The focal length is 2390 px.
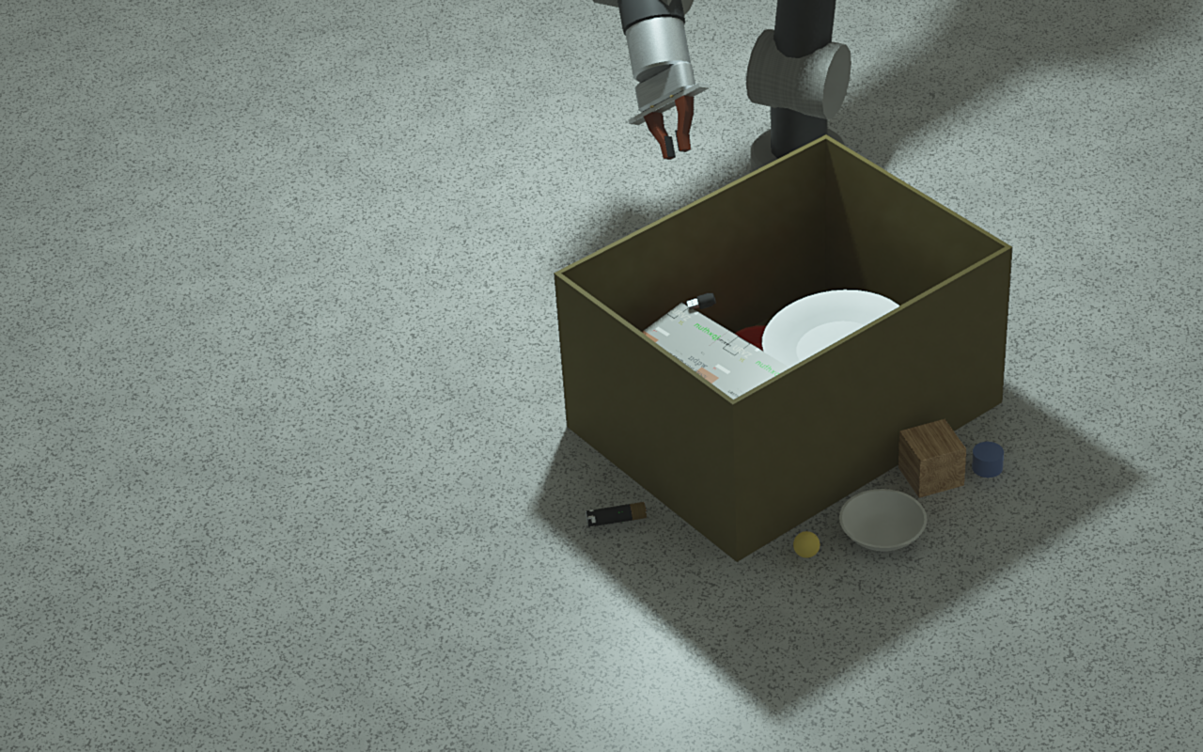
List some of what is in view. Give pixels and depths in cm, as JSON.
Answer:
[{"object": "cube", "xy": [931, 458], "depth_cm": 258.2}, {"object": "ball", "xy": [806, 544], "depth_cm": 253.2}]

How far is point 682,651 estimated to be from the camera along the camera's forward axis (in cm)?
245.3

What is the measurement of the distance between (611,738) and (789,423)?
0.38 m

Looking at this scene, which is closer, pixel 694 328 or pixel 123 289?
pixel 694 328

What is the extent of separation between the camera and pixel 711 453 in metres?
2.49

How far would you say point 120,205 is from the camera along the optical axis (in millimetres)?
3139

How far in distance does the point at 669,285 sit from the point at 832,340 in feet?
0.65

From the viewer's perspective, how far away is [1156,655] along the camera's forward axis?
2412 mm

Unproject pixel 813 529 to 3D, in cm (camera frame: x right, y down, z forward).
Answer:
(22.9, 16.6, 258.4)

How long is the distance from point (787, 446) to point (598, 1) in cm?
61.2

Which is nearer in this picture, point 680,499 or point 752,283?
point 680,499

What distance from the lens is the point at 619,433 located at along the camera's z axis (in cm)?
264.1

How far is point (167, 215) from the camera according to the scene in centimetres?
311.5

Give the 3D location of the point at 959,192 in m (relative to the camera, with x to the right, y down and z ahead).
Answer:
(0.458, -0.236, 3.059)

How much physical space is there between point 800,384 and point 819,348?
0.22m

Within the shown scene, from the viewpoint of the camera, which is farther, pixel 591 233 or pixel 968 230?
pixel 591 233

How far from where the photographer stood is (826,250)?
2.88 m

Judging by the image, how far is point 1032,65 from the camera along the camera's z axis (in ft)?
10.77
